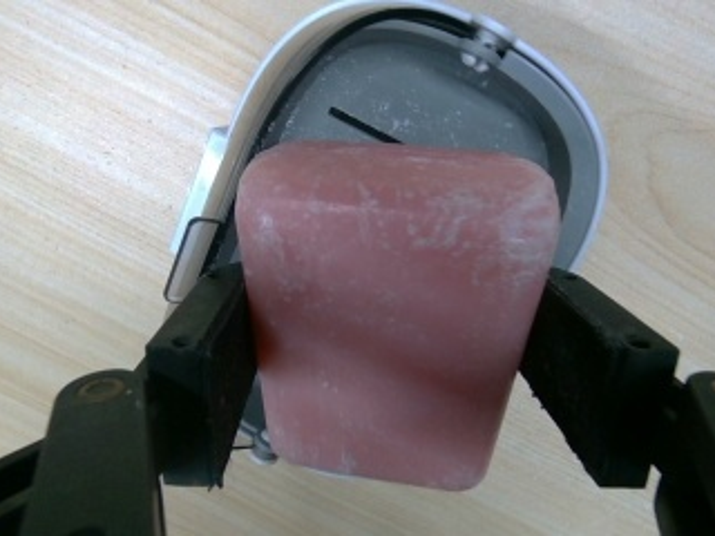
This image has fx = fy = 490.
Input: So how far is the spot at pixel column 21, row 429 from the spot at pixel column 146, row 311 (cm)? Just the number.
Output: 9.7
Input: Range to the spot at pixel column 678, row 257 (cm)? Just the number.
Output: 16.2
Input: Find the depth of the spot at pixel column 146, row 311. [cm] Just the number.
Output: 18.9
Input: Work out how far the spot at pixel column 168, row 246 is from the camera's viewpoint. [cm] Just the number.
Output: 17.8
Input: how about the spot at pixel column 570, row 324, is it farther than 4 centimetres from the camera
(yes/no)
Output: yes
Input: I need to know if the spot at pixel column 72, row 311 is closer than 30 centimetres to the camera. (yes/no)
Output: yes
